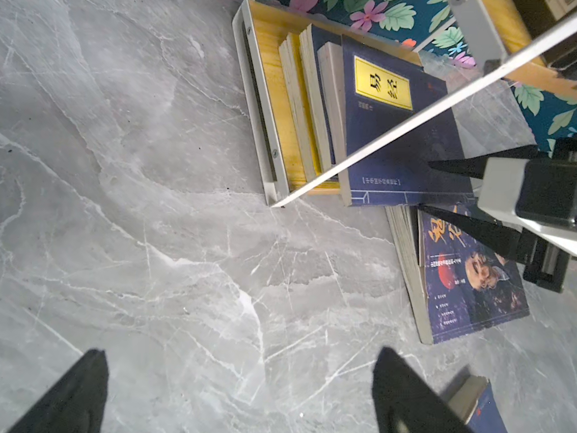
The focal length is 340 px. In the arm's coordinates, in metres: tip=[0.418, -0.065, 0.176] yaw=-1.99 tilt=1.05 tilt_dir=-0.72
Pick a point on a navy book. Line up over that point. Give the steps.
Navy book: at (390, 89)
Spot straight below the gripper: (125, 376)
Gap right in the image ≈ 0.184 m
Gap up in the image ≈ 0.213 m
Image right, in the arm's axes = (cos(yaw), sin(yaw)) = (cos(-1.99), sin(-1.99)) = (-0.407, -0.913)
Image up, in the arm's axes = (-sin(yaw), cos(yaw)) = (0.913, -0.407)
Move = gap right · image right + gap up · image up = 0.184 · (-0.407, -0.913) + 0.213 · (0.913, -0.407) = (0.120, -0.255) m
New position = tip + move = (0.418, -0.065) + (0.120, -0.255) = (0.538, -0.320) m
Length of the move = √(0.120² + (-0.255)²) = 0.282 m
Lined up to begin with (within 0.02 m)? 0.282 ≥ 0.02, so no
